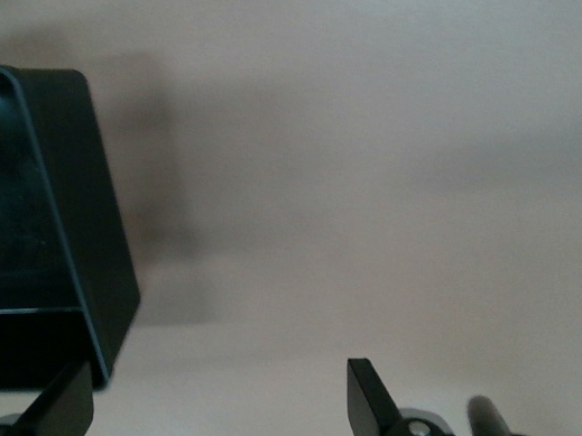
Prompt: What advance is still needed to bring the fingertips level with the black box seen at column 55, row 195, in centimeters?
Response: 9.8cm

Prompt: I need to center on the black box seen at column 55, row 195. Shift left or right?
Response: left

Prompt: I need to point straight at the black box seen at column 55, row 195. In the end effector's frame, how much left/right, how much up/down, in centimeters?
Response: left 10.2cm, up 5.7cm

